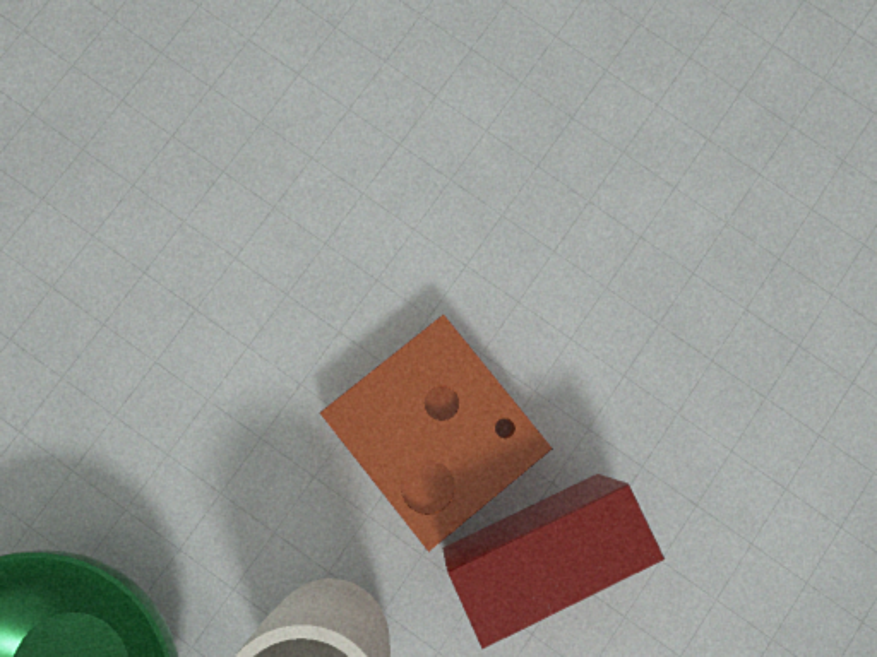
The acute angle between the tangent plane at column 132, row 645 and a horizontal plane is 27°.
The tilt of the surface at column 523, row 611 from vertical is 90°.
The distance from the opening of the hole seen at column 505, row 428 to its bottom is 1.4 centimeters.
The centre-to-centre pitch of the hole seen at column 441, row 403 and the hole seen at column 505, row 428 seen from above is 3.2 centimeters.
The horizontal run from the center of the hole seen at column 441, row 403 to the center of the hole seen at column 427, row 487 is 3.9 centimeters.
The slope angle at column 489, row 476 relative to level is 0°.
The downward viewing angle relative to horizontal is 83°.
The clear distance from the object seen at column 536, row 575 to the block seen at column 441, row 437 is 0.5 centimeters.
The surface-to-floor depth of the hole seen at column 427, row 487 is 0.5 centimeters.
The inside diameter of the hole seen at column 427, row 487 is 2.5 centimeters.
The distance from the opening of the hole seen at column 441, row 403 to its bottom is 0.7 centimeters.
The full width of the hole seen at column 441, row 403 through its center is 1.7 centimeters.
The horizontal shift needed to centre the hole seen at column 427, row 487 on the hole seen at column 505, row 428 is 4.5 centimeters.
